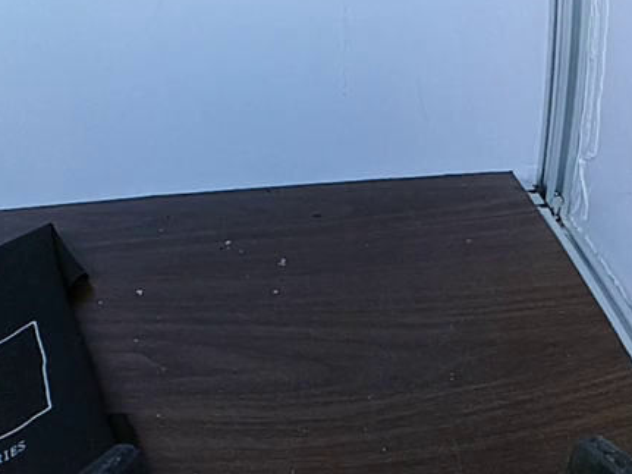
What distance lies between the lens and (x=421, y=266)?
0.356m

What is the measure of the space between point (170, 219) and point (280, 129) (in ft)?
0.442

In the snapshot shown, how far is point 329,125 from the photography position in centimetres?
46.6

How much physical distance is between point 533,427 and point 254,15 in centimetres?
39.0

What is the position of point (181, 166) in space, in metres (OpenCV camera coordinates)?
(-0.138, -0.070, 0.491)

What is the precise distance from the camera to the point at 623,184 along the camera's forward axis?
1.178ft

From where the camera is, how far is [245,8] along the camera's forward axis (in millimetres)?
412

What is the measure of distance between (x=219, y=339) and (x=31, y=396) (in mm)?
127

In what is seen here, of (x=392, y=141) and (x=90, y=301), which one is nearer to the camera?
(x=90, y=301)

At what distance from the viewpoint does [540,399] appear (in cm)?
24.0

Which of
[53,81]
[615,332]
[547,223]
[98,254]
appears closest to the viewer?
[615,332]

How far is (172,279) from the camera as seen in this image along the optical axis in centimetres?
37.2

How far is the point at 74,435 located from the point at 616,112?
1.510 ft

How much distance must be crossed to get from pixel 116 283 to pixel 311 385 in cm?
18.9

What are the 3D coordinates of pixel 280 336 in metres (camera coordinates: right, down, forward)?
(-0.022, 0.063, 0.309)

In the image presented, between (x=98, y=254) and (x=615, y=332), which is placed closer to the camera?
(x=615, y=332)

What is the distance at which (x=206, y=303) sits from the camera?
1.131 ft

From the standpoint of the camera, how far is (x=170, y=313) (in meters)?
0.338

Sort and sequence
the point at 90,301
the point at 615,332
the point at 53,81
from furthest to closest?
the point at 53,81 → the point at 90,301 → the point at 615,332

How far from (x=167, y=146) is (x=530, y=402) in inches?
15.74

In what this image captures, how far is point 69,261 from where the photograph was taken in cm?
38.2

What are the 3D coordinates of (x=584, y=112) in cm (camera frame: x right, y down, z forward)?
(25.5, -11.7, 41.5)
